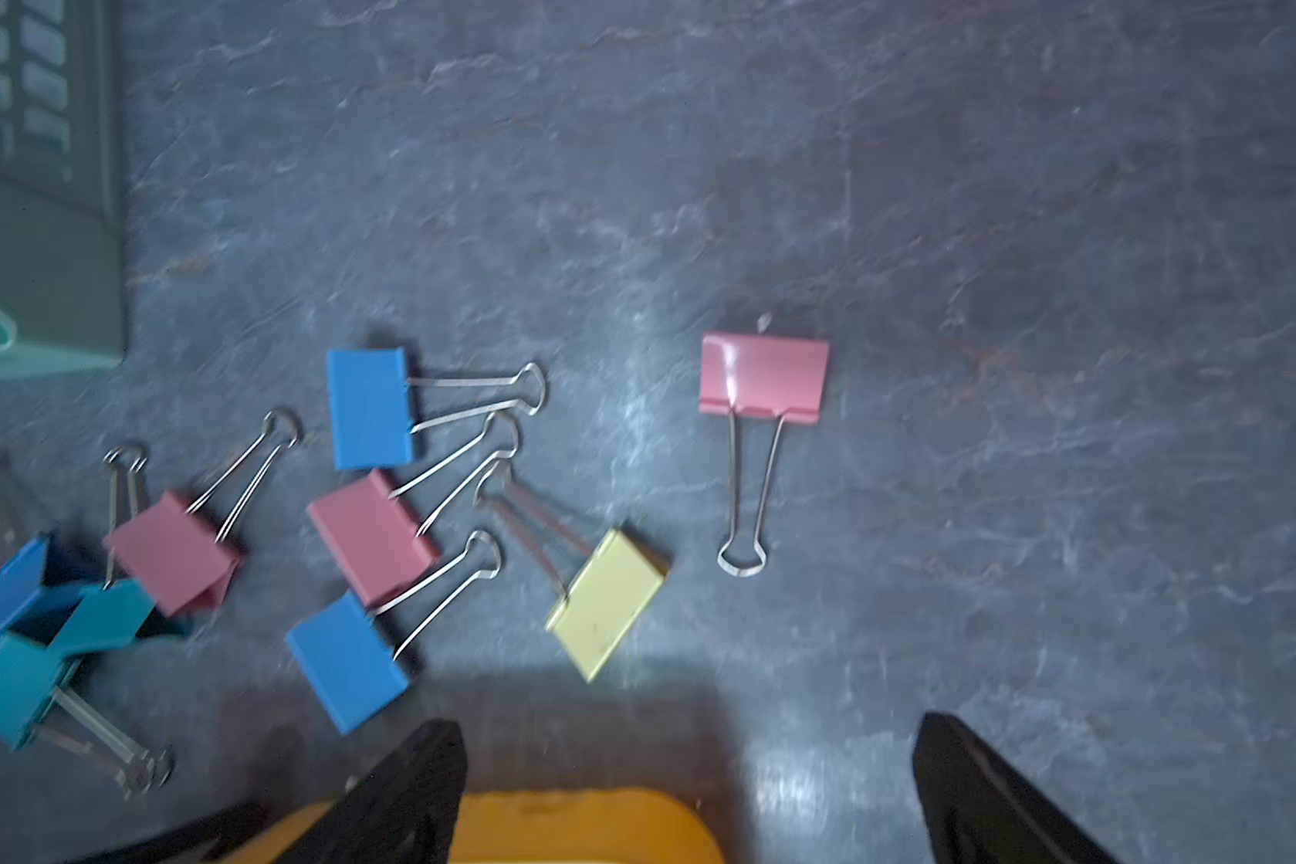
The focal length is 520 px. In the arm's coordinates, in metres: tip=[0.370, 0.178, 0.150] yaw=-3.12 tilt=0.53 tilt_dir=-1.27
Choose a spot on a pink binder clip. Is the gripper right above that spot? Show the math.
Pink binder clip: pixel (760, 374)
Spot straight below the gripper: (734, 594)
Error right in the picture: about 0.012 m
Error up in the picture: about 0.088 m
Picture right, in the arm's axes = (cos(yaw), sin(yaw)) = (cos(-3.12), sin(-3.12)) = (-1.000, -0.022)
Picture up, in the arm's axes = (-sin(yaw), cos(yaw)) = (0.022, -1.000)
Move = error right * picture right + error up * picture up = 0.012 * (-1.000, -0.022) + 0.088 * (0.022, -1.000) = (-0.010, -0.088) m
New position = tip + move = (0.370, 0.178) + (-0.010, -0.088) = (0.360, 0.090) m
Length of the move = sqrt((-0.010)^2 + (-0.088)^2) = 0.089 m
Lined up (within 0.02 m)? 0.089 >= 0.02, so no
